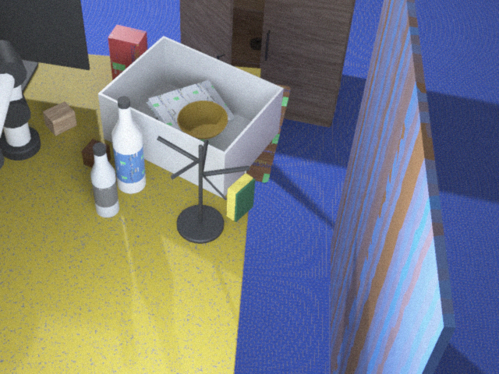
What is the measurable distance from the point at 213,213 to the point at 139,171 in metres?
0.221

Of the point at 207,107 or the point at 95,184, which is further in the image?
the point at 207,107

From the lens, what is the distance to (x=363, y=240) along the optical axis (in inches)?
86.29

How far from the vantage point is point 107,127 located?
2.124 m

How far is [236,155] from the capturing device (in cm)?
199.7

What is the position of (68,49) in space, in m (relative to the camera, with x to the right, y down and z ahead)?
(-0.520, -0.395, 2.198)

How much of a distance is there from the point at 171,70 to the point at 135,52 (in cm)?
12.8

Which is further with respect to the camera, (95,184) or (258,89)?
(258,89)

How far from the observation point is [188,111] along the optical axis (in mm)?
2088

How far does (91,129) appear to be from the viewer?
2191mm

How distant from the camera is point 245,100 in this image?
2.201 m

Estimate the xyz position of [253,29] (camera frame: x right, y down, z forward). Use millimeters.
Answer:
(16, -712, 3457)

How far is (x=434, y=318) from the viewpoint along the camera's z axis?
1304mm

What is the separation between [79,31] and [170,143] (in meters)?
0.559

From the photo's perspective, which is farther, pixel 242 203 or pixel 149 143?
pixel 149 143

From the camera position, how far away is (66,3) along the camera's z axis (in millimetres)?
2076

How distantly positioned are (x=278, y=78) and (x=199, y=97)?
1271 mm
